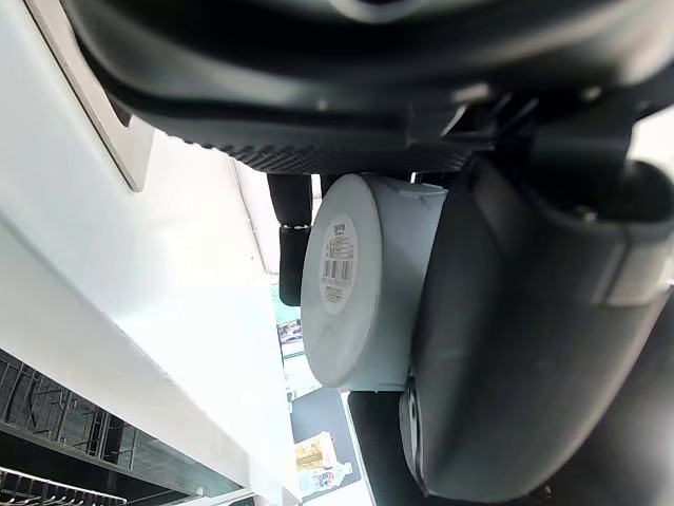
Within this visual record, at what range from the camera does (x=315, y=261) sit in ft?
0.333

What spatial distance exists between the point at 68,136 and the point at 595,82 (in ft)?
0.604

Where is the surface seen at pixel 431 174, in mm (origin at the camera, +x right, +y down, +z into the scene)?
(32, -26, 104)

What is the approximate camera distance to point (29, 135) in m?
0.115

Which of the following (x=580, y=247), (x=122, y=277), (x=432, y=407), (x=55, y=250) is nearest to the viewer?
(x=580, y=247)

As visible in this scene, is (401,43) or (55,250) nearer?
(401,43)

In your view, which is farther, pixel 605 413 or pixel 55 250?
pixel 55 250

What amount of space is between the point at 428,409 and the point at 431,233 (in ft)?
0.124

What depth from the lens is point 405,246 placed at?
71mm

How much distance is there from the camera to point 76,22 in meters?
0.046

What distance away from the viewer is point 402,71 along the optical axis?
4.4 cm

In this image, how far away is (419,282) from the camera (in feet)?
0.226

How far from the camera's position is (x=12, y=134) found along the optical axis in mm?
105

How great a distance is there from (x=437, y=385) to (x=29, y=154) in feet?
0.486

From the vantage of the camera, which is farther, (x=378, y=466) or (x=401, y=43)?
(x=378, y=466)

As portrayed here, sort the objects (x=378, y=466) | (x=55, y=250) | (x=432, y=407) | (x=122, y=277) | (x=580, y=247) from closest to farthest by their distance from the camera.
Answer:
(x=580, y=247) < (x=432, y=407) < (x=378, y=466) < (x=55, y=250) < (x=122, y=277)

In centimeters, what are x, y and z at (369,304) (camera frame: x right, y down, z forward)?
(0.7, 1.2, 7.0)

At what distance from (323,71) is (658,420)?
9.3 cm

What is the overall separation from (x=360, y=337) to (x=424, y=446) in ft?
0.085

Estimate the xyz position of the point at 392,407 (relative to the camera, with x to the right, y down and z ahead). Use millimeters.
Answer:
(16, 45, 89)

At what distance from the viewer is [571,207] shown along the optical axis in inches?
1.66

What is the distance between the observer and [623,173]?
4.5 centimetres

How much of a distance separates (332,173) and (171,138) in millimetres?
298
